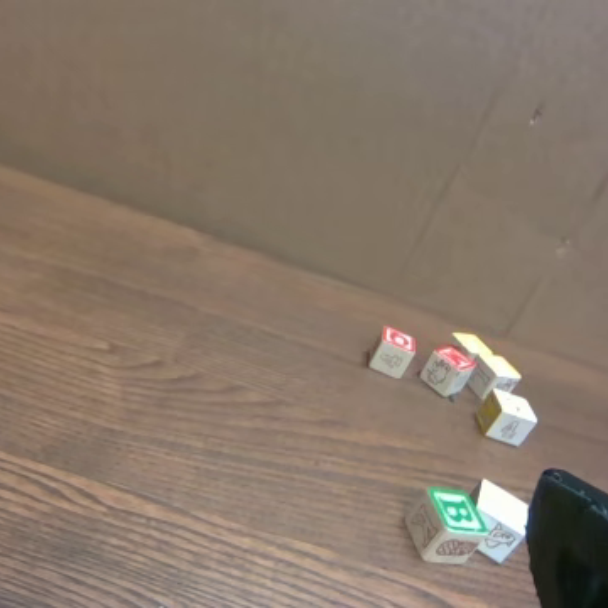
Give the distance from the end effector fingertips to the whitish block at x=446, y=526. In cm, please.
25.9 cm.
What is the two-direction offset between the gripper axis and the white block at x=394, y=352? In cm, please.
13.8 cm right, 17.2 cm down.
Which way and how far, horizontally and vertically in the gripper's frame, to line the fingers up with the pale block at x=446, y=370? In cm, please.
18.5 cm right, 18.8 cm down.
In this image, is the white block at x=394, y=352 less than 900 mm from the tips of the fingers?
Yes.
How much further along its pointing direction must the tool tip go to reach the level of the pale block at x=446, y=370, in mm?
332 mm.
